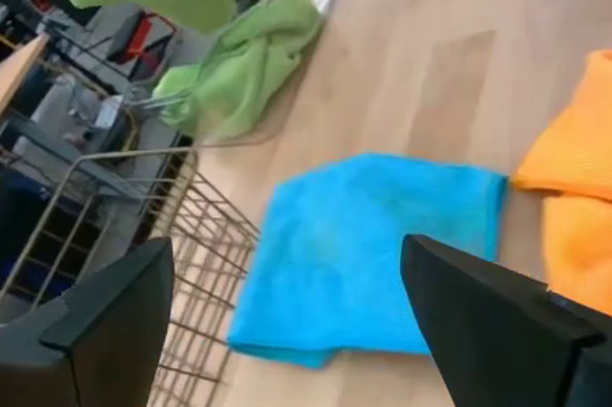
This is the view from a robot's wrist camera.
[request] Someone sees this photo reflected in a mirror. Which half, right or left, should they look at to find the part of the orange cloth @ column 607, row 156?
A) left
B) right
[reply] A) left
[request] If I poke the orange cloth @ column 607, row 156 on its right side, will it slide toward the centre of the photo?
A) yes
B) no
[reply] A) yes
